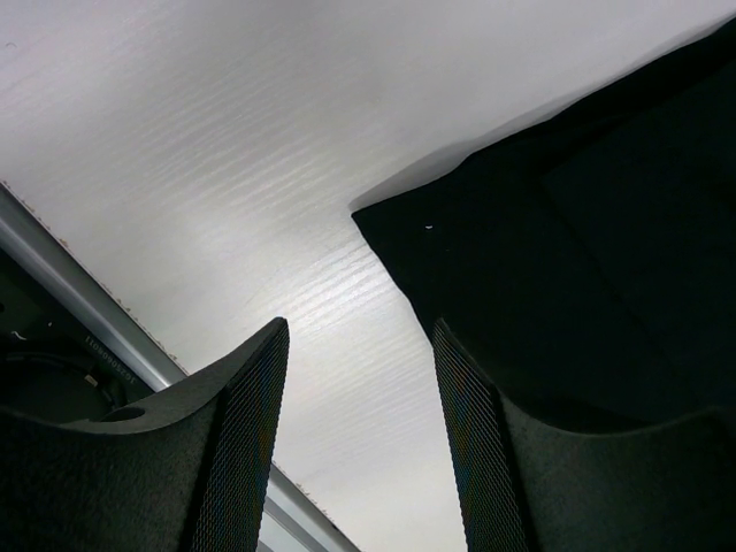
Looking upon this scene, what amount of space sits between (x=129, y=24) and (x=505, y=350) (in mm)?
227

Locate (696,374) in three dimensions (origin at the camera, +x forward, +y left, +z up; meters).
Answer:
(0.274, -0.201, -0.059)

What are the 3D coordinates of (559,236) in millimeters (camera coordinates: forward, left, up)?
(219, -93, 21)

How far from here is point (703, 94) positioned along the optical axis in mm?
186

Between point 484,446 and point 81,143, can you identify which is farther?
point 81,143

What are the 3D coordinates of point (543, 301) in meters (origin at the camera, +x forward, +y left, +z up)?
(0.237, -0.092, -0.012)

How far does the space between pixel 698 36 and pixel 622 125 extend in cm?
4.9

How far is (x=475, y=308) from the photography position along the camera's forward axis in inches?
9.22

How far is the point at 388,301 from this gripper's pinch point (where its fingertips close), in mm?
82

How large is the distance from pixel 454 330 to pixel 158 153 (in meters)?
0.16

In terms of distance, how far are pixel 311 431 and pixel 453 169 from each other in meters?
0.17

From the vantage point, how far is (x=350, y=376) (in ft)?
0.82

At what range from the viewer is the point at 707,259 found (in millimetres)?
233

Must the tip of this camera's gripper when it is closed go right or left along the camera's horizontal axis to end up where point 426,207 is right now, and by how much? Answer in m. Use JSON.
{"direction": "right", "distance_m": 0.029}

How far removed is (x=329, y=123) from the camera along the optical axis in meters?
0.19

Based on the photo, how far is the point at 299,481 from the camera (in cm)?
28.2

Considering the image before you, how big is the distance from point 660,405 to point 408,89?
253mm

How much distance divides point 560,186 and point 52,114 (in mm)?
212

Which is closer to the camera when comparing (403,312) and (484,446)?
(484,446)

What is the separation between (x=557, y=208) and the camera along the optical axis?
0.21 m

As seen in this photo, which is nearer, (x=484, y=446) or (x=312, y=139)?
(x=484, y=446)

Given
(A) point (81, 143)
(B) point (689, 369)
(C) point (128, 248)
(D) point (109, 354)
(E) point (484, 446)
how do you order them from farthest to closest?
(B) point (689, 369) → (D) point (109, 354) → (C) point (128, 248) → (A) point (81, 143) → (E) point (484, 446)

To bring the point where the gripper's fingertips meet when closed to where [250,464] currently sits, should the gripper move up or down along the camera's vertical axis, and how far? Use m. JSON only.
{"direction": "down", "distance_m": 0.024}

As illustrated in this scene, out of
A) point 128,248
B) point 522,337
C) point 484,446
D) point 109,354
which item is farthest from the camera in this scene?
point 522,337

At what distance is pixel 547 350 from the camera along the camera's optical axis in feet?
0.83

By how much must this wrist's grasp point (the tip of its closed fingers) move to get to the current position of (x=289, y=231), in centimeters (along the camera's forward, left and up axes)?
(5.7, 3.3, 4.0)

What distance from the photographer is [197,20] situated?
165mm
